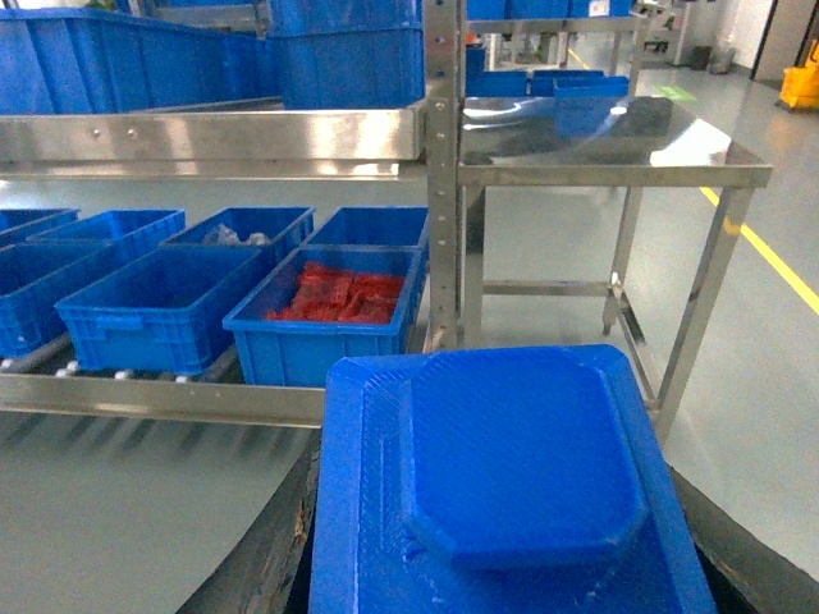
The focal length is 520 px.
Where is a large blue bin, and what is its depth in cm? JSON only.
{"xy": [495, 480], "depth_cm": 6.2}
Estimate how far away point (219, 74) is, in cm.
120.6
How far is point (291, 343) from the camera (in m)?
1.02
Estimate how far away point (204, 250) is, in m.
1.46
